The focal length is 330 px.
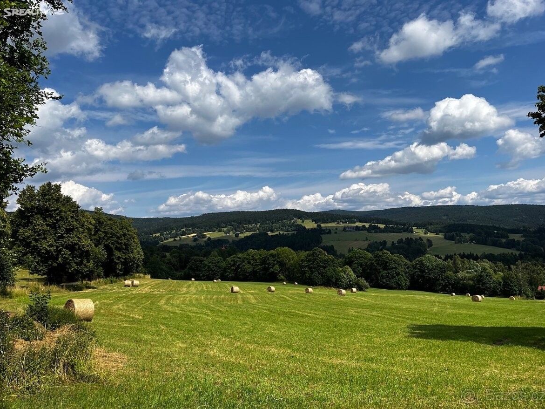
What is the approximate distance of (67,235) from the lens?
137 ft

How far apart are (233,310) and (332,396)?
19944mm

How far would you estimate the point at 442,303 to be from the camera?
156ft

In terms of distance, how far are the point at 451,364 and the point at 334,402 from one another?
6591 millimetres

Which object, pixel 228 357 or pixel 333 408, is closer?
pixel 333 408

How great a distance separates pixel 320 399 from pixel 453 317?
80.8 ft

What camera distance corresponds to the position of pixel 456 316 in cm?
2936

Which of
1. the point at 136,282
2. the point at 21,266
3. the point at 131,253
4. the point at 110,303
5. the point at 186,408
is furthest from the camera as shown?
the point at 131,253

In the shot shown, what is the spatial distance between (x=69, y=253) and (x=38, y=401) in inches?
1522

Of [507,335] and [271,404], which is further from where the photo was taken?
[507,335]

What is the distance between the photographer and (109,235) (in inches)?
2374

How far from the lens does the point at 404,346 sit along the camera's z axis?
15.7 metres

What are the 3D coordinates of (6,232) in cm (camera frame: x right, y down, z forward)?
(-1756, 183, 2212)

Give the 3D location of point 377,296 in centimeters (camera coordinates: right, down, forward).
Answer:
(1803, 1576, 5730)

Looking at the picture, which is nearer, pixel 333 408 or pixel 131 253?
pixel 333 408

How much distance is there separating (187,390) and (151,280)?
63540 millimetres

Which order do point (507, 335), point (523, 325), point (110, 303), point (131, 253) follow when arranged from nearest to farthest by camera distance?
1. point (507, 335)
2. point (523, 325)
3. point (110, 303)
4. point (131, 253)

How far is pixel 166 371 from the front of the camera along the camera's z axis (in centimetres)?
1087

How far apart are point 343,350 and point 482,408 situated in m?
6.93

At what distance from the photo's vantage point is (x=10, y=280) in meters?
28.0

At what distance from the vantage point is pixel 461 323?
81.6ft

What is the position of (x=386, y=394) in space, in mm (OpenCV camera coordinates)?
(3144, 5251, 9254)

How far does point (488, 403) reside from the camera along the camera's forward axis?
8588 mm
